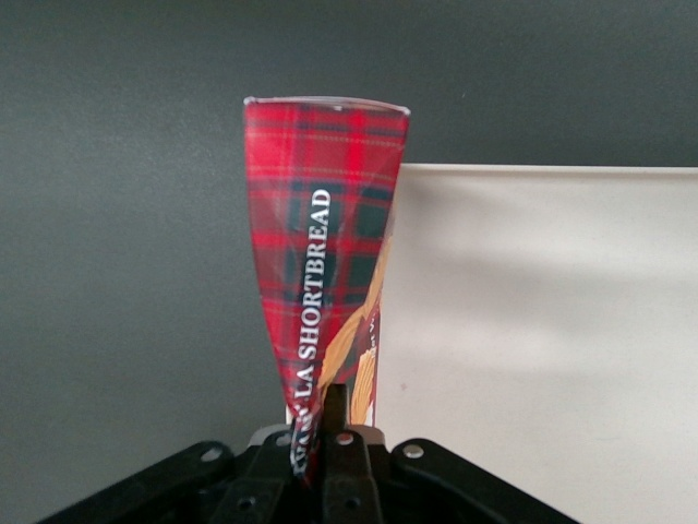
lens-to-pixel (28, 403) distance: 26.4 centimetres
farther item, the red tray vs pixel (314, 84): not in view
